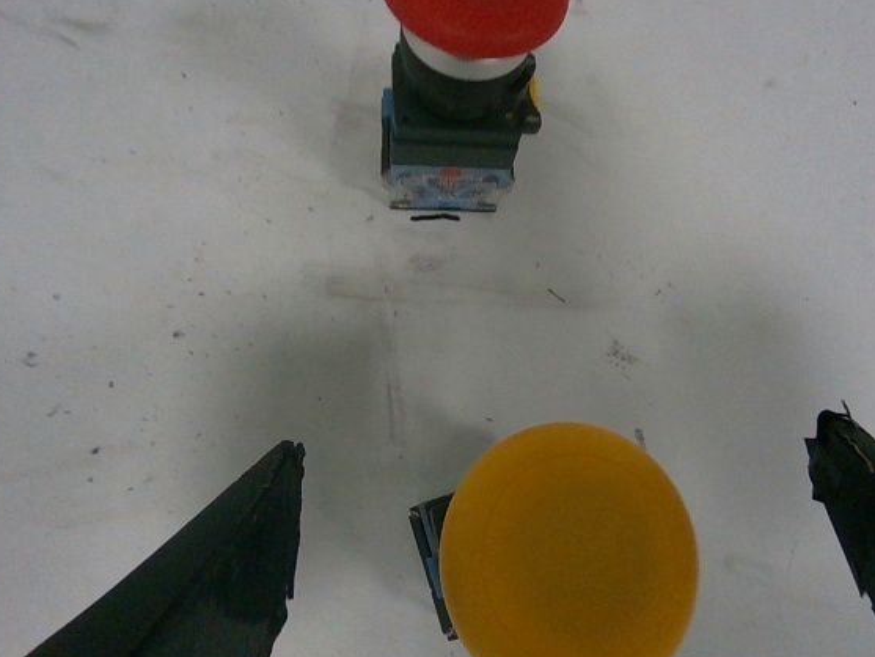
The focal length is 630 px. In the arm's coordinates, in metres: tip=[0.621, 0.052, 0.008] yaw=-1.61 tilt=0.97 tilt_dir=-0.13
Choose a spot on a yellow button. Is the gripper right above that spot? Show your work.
Yellow button: pixel (572, 549)
Going straight down, the gripper lands at: (532, 443)
Offset right in the picture ≈ 0.004 m
Offset up in the picture ≈ -0.017 m
Picture right, in the arm's axes = (cos(yaw), sin(yaw)) = (cos(-1.61), sin(-1.61)) = (-0.039, -0.999)
Picture up, in the arm's axes = (-sin(yaw), cos(yaw)) = (0.999, -0.039)
Move = offset right × picture right + offset up × picture up = 0.004 × (-0.039, -0.999) + (-0.017) × (0.999, -0.039) = (-0.017, -0.003) m
Goal = tip + move = (0.621, 0.052) + (-0.017, -0.003) = (0.604, 0.049) m
Length of the move = √((-0.017)² + (-0.003)²) = 0.017 m
Lined up (within 0.02 m)? 0.017 < 0.02, so yes
